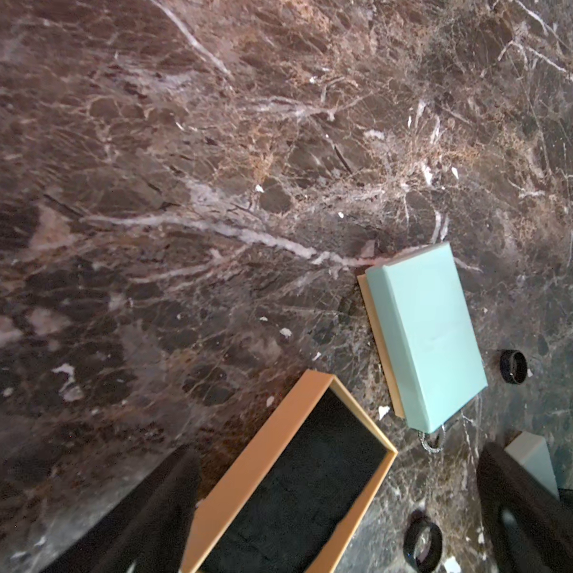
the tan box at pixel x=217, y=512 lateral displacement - left 4.1 cm
